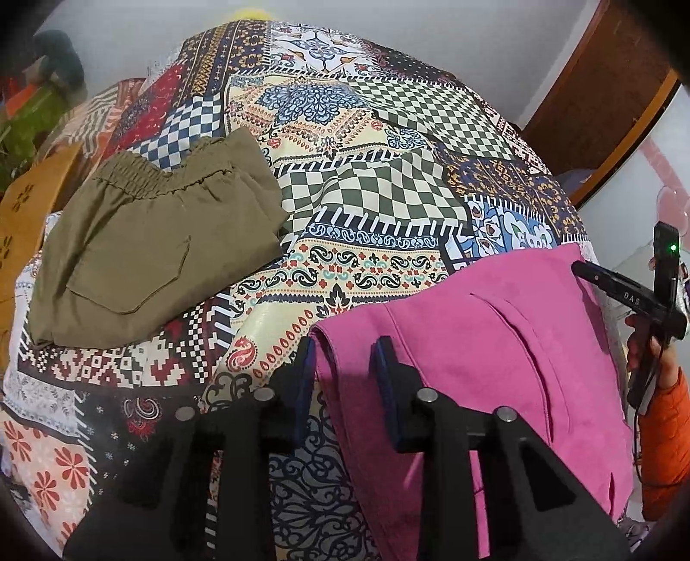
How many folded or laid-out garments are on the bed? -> Two
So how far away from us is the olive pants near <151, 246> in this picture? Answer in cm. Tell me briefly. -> It's roughly 16.1 cm from the lens.
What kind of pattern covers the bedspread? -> Multicolored patchwork
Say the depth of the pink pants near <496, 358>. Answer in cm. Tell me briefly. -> I'd say 10.9 cm.
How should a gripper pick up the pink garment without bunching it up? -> Pinch it gently by the edge of the waistband and lift slowly, keeping the fabric spread out.
